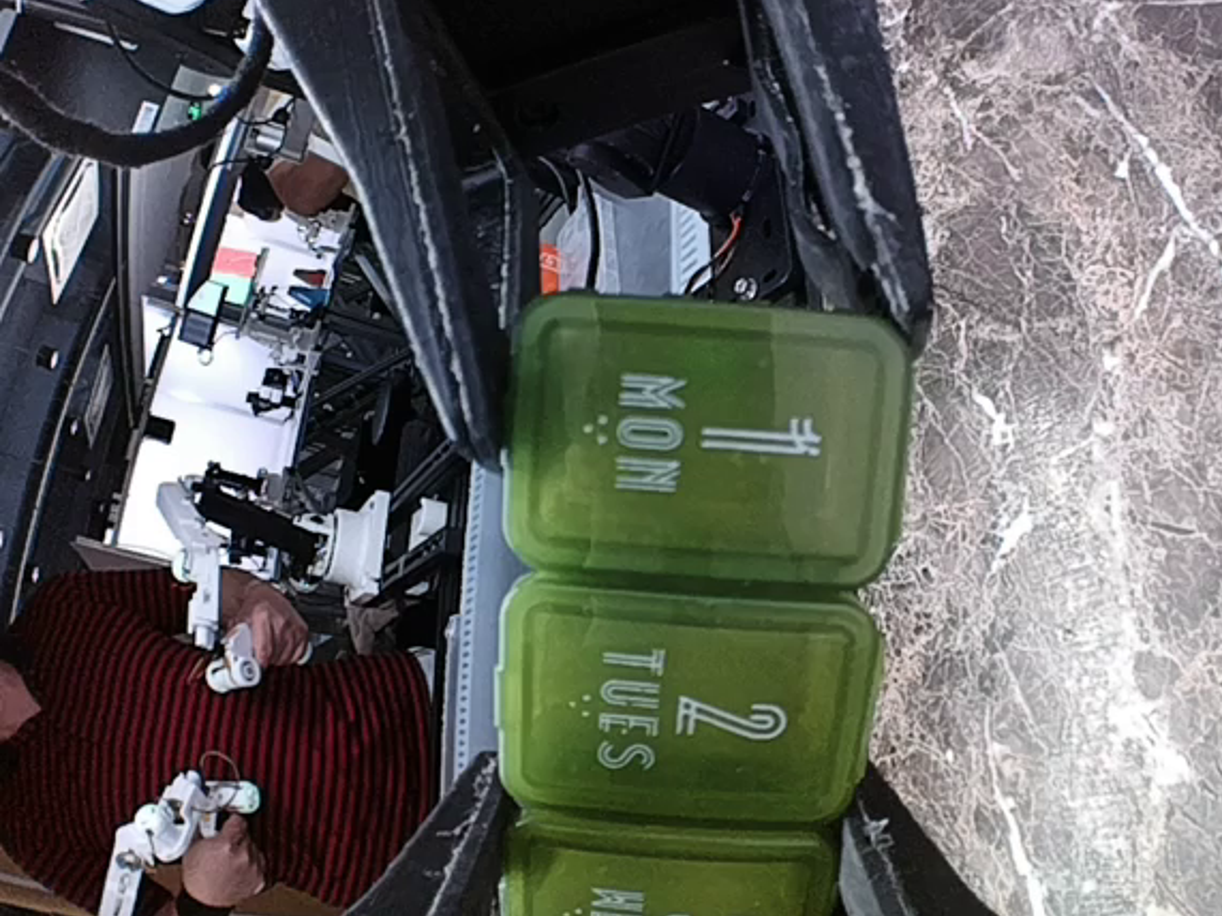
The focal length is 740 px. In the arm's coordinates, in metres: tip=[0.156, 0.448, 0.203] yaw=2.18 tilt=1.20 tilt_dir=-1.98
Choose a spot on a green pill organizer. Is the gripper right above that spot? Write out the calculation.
Green pill organizer: at (696, 441)
Where the gripper would land: (1134, 722)
Gap right in the image ≈ 0.036 m, ignoring height (the point only appears left of the landing spot because of the viewpoint)
Gap up in the image ≈ 0.034 m
Image right, in the arm's axes = (cos(yaw), sin(yaw)) = (cos(2.18), sin(2.18)) = (-0.572, 0.820)
Image up, in the arm's axes = (-sin(yaw), cos(yaw)) = (-0.820, -0.572)
Move = gap right * image right + gap up * image up = 0.036 * (-0.572, 0.820) + 0.034 * (-0.820, -0.572) = (-0.048, 0.010) m
New position = tip + move = (0.156, 0.448) + (-0.048, 0.010) = (0.108, 0.458) m
Length of the move = sqrt((-0.048)^2 + 0.010^2) = 0.049 m
Lined up (within 0.02 m)? 0.049 >= 0.02, so no
